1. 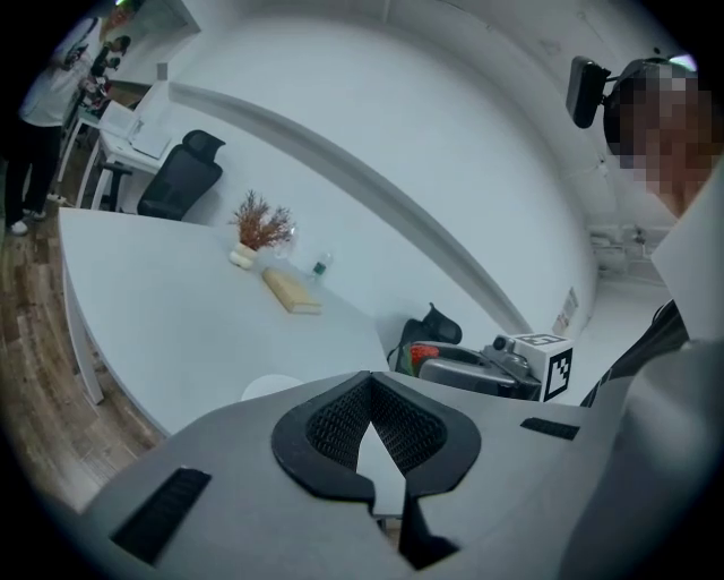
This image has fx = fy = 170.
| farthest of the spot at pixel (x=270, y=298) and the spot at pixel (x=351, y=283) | the spot at pixel (x=351, y=283) |
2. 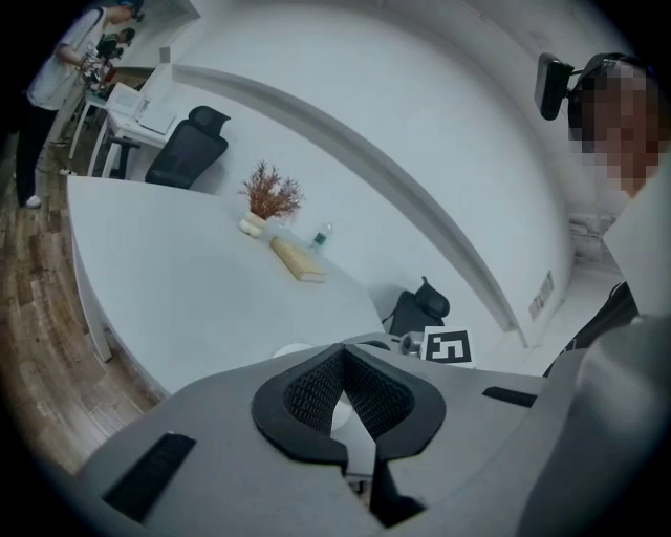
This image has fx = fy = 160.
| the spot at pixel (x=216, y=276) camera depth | 27.3 centimetres |
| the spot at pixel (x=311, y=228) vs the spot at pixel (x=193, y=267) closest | the spot at pixel (x=193, y=267) |
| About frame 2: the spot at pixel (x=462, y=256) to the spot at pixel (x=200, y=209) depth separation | 64.0 centimetres |
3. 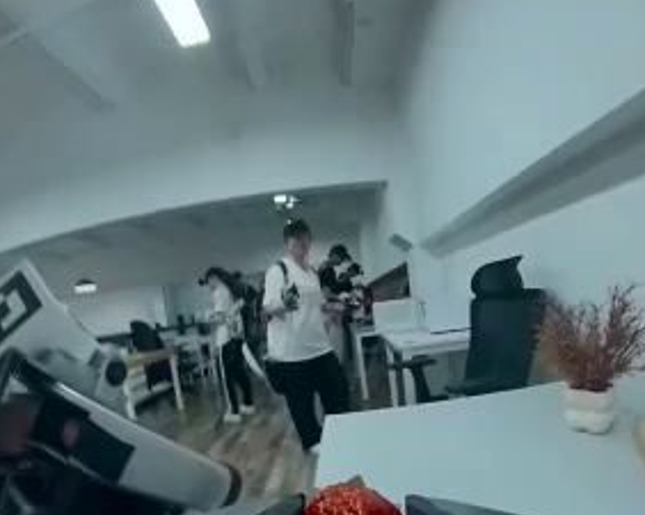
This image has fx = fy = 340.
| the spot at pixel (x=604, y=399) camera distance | 45.9 centimetres |
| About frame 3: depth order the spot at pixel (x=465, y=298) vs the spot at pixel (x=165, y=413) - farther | the spot at pixel (x=165, y=413) |
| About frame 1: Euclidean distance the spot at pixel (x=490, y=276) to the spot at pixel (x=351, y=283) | 94.6 centimetres |
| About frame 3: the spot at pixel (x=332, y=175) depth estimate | 317.5 centimetres |
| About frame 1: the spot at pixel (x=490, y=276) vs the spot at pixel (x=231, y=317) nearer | the spot at pixel (x=231, y=317) |
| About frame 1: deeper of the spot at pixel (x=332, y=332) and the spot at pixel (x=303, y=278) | the spot at pixel (x=303, y=278) |
